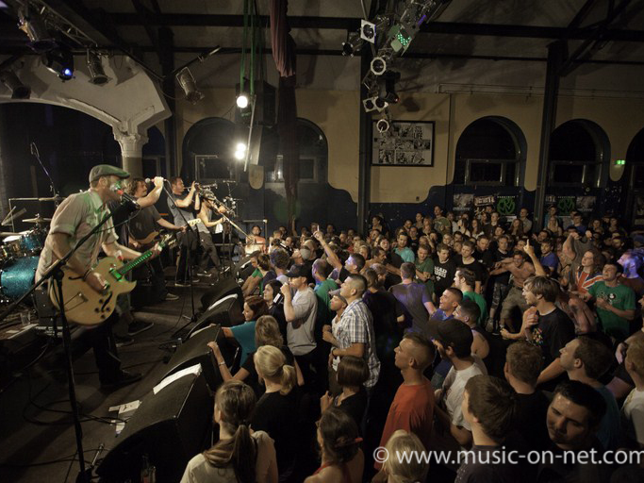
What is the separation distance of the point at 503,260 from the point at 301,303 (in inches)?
138

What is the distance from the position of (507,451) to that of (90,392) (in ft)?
12.3

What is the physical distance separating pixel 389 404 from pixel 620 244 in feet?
19.5

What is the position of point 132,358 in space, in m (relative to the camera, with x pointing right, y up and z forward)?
(-2.28, -1.41, 4.31)

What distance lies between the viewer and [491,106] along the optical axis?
35.0 feet

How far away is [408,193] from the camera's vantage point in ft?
35.1

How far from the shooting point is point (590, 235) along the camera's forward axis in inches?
278

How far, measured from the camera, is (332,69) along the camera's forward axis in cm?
1003

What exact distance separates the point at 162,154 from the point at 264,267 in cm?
689

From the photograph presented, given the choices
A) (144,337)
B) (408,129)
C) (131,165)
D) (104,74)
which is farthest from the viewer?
(408,129)

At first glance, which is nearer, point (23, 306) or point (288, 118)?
point (23, 306)

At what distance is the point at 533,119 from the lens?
1084cm

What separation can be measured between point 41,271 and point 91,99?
6.21 meters

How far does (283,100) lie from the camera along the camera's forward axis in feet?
29.7

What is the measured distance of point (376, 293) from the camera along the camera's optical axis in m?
3.62

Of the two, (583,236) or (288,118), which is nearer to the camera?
(583,236)

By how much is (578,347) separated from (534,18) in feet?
33.4

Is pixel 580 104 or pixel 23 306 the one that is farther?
pixel 580 104

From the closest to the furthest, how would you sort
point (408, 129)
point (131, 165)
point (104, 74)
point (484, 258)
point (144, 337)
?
1. point (144, 337)
2. point (484, 258)
3. point (104, 74)
4. point (131, 165)
5. point (408, 129)

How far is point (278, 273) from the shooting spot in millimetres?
4376

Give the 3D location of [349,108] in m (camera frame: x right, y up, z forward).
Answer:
(0.76, 3.71, 10.23)

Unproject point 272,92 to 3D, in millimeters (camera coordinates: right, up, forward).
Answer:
(-985, 2971, 7260)

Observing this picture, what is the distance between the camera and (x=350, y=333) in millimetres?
2858
